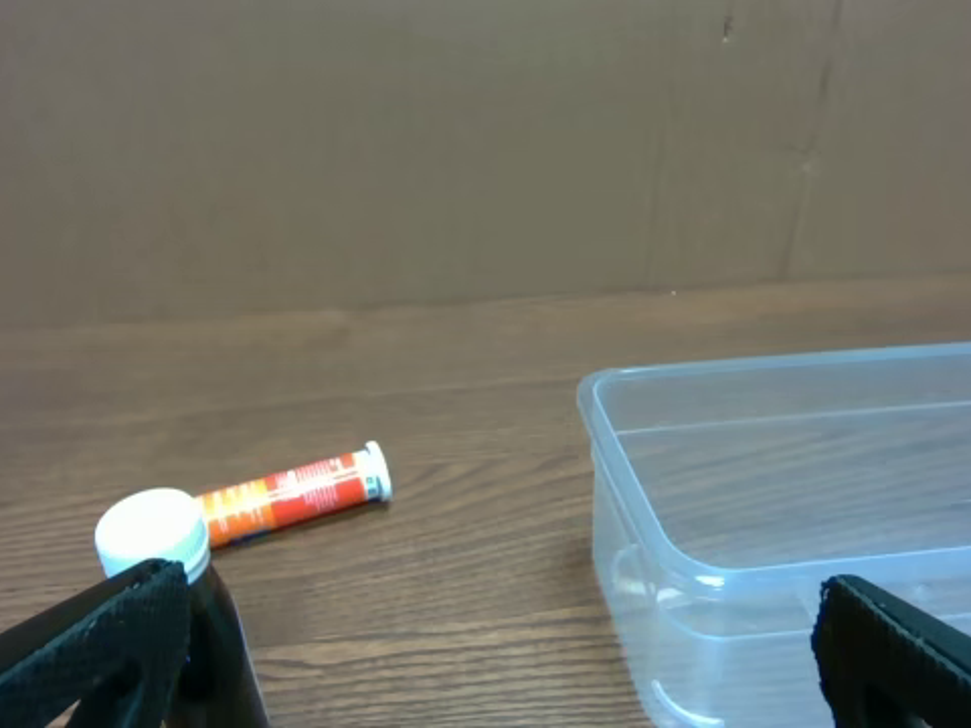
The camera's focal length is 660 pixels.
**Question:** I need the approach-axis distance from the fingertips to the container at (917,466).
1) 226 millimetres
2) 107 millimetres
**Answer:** 1

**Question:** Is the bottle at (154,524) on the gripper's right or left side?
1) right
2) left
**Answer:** 2

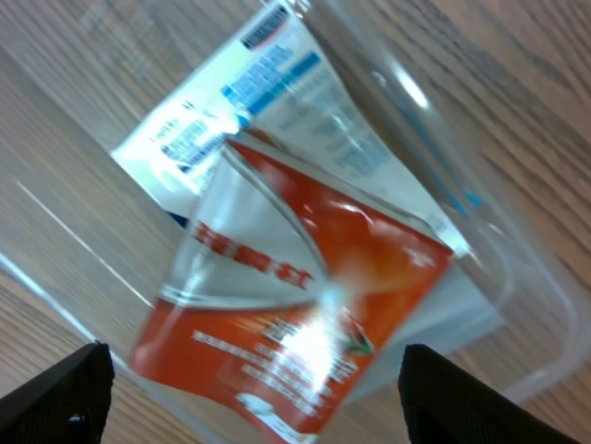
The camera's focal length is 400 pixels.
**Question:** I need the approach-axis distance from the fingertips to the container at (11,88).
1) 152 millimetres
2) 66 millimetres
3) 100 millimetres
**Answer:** 1

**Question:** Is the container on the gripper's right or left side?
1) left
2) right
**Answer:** 1

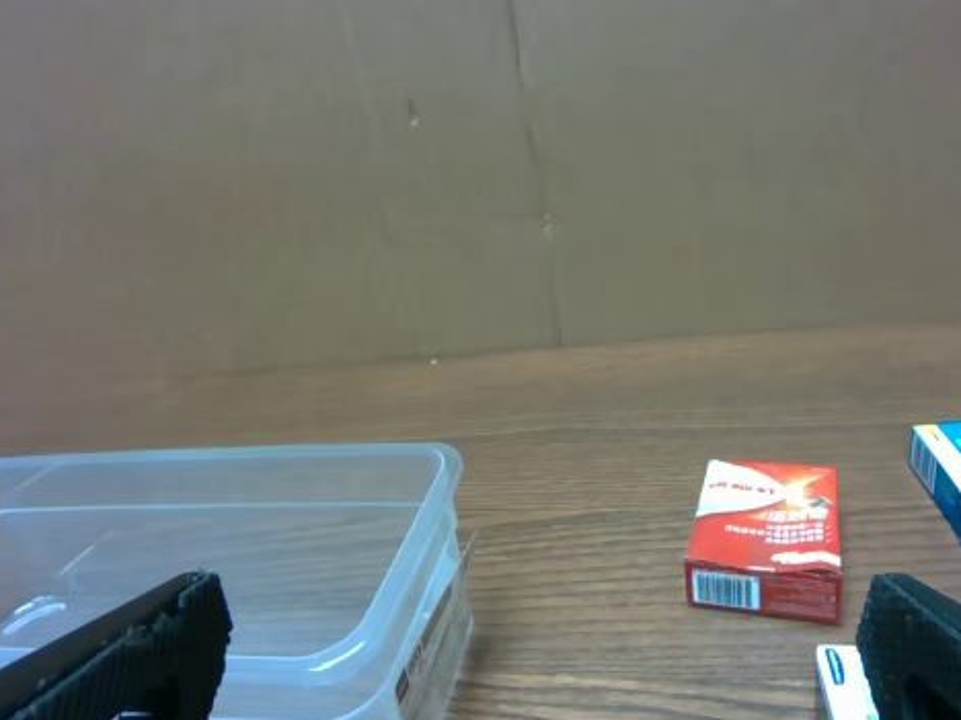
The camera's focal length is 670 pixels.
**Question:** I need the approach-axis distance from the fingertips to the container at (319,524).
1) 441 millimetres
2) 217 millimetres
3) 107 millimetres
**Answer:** 2

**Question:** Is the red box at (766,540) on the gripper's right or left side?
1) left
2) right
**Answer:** 2

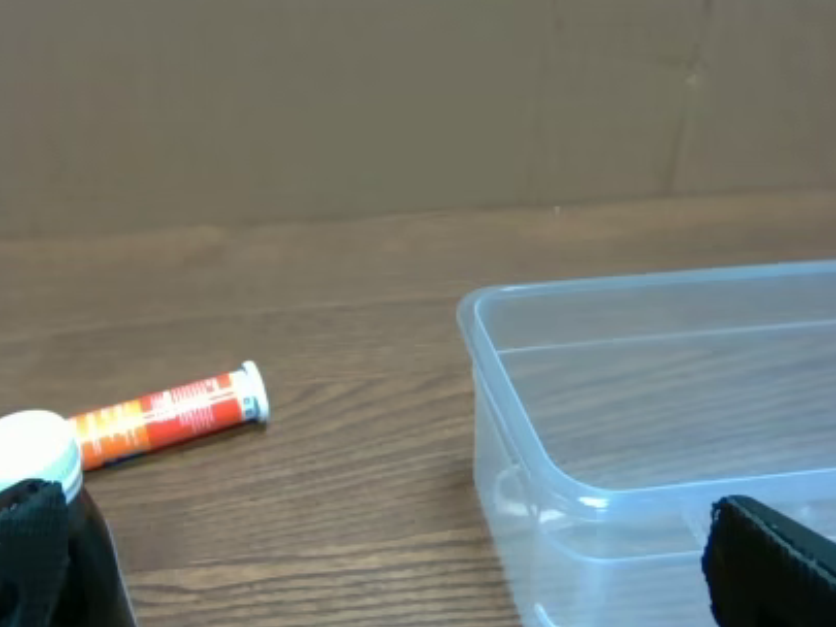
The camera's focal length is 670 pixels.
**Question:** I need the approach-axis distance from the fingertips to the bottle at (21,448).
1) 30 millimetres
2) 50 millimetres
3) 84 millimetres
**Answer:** 3

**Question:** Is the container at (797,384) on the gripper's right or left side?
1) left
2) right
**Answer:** 2

